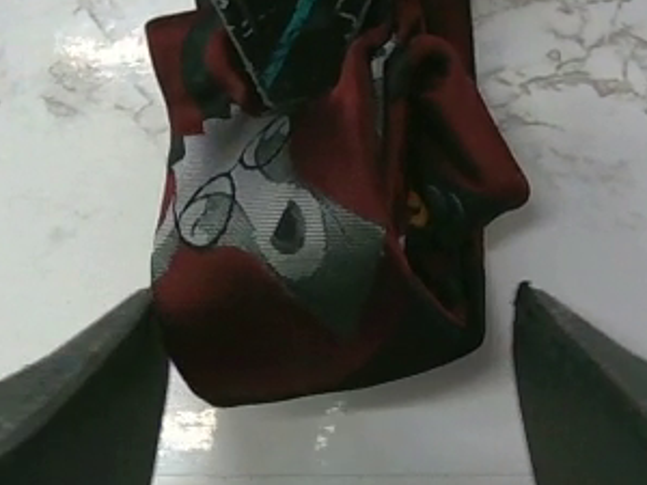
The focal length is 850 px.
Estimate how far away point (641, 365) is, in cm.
11.1
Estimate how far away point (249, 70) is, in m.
0.14
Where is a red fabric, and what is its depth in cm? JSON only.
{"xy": [391, 173], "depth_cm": 13.1}
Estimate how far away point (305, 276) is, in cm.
12.7
